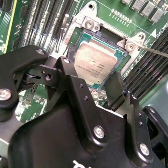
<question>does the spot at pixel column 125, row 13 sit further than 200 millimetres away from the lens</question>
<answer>no</answer>
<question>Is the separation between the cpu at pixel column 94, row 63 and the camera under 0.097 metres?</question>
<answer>no</answer>
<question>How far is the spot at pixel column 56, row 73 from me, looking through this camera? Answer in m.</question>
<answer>0.111 metres</answer>
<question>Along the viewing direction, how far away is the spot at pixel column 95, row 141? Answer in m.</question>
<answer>0.061 metres</answer>
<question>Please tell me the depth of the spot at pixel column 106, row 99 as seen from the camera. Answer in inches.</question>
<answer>7.1 inches</answer>
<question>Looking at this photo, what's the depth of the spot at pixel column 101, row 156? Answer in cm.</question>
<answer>6.4 centimetres</answer>
